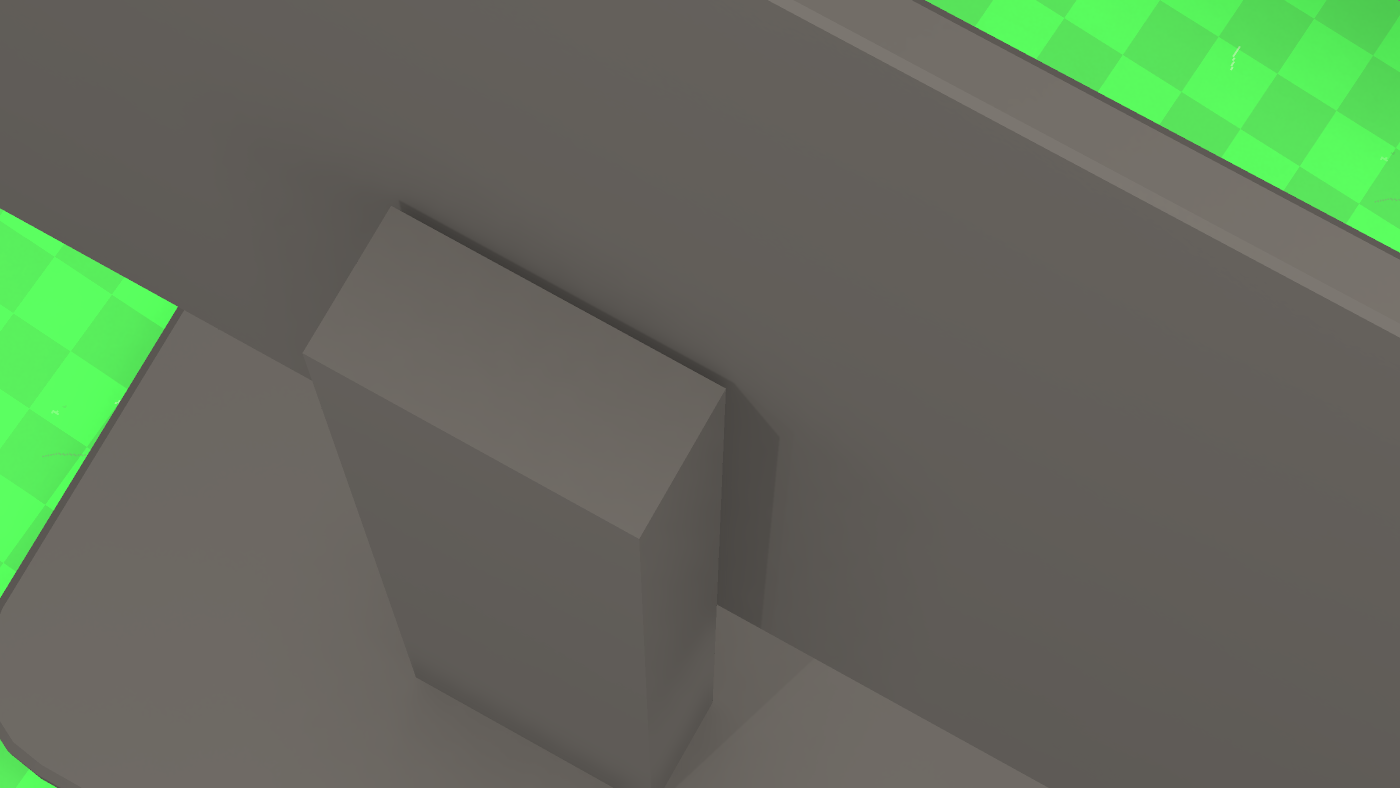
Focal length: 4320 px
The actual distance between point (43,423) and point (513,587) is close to 222 mm.
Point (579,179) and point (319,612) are 338 mm apart.
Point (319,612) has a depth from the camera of 880 mm.
